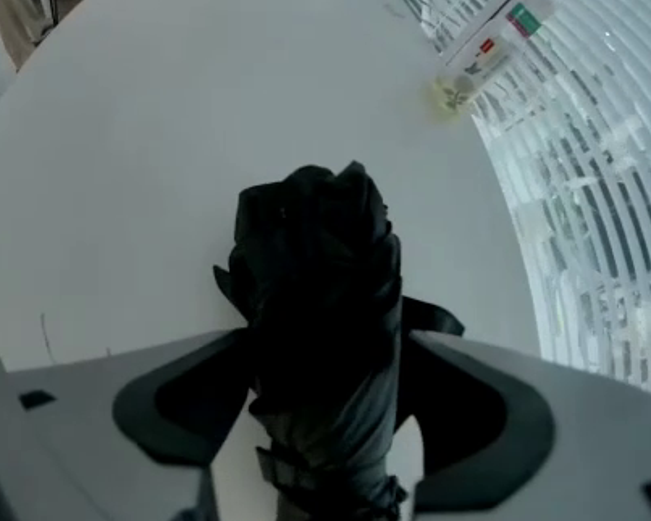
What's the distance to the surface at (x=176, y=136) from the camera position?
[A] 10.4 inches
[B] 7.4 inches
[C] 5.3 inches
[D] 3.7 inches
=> B
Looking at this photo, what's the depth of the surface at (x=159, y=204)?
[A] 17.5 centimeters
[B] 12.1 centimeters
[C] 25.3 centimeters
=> A
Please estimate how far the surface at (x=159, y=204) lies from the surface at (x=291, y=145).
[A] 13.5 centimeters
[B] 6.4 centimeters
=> A
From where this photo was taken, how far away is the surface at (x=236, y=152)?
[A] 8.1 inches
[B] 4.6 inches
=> A
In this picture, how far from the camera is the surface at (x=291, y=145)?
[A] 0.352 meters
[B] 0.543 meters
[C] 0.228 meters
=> C
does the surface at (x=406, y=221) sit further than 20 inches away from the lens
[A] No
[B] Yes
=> A
